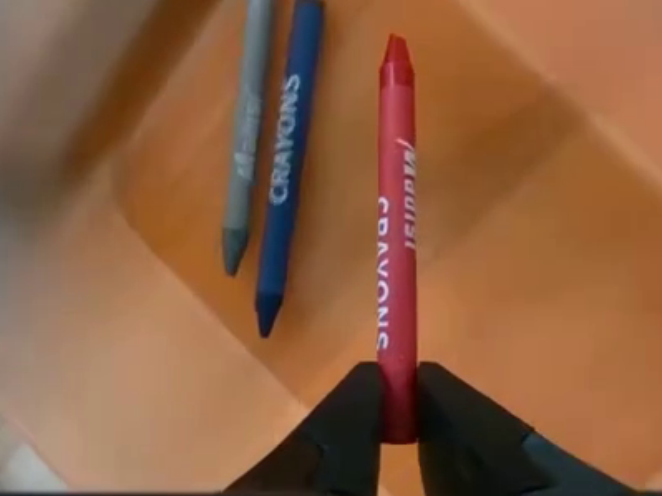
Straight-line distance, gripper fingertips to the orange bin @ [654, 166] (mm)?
~77mm
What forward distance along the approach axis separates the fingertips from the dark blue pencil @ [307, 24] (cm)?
~5.1cm
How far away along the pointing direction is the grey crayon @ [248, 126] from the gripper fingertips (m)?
~0.051m
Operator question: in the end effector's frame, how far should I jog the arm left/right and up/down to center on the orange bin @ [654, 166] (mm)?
58mm right / 42mm up
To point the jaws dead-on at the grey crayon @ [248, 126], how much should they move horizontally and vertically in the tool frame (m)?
0.039m left / 0.049m up
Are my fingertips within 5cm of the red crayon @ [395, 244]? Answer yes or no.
Yes
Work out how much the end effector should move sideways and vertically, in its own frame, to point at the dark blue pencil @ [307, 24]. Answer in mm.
23mm left / 74mm up
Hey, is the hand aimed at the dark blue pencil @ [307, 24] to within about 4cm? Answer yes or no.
No
